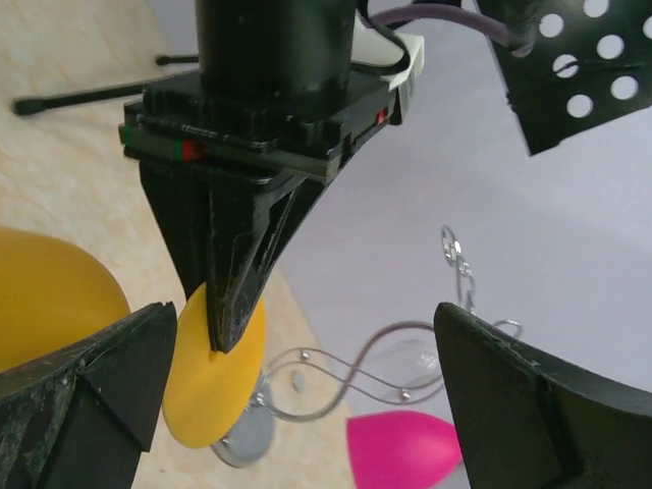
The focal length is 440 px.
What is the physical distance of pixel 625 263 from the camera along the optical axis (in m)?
0.761

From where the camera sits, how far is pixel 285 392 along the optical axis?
2.370 ft

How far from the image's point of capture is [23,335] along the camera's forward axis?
0.612ft

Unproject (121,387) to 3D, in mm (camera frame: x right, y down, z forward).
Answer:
(-48, 34, 102)

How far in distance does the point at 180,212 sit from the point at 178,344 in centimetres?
4.8

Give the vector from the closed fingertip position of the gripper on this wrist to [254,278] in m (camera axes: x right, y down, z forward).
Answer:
(-0.021, -0.007, 0.033)

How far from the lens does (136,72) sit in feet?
2.132

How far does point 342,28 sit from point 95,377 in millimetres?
127

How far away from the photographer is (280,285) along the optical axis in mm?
856

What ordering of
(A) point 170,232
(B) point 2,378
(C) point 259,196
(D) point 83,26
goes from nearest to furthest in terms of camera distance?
(B) point 2,378 < (C) point 259,196 < (A) point 170,232 < (D) point 83,26

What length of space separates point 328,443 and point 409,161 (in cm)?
52.7

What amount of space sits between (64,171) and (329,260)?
50.9cm

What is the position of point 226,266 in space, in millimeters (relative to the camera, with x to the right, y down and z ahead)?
(-35, 8, 155)

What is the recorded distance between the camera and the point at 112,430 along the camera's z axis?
0.098m

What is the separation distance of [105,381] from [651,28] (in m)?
0.549

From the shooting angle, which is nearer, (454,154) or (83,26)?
(83,26)

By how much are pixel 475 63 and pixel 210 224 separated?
68.6 centimetres

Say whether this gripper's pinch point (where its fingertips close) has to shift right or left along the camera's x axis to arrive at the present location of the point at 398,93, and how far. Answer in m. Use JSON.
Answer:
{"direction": "right", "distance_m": 0.040}

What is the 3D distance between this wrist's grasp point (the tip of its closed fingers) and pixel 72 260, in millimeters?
130

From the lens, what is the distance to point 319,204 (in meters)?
0.831

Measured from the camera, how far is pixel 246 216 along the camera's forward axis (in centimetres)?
14.1

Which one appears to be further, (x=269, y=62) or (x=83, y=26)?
(x=83, y=26)

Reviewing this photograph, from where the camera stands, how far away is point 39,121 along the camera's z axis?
0.447 metres

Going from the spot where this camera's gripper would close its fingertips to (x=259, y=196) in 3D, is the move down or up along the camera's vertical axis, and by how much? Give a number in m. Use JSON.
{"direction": "up", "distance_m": 0.036}

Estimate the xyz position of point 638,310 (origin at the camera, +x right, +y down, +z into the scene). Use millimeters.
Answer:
(548, 116, 782)

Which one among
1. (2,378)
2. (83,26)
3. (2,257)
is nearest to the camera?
(2,378)

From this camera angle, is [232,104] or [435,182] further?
[435,182]
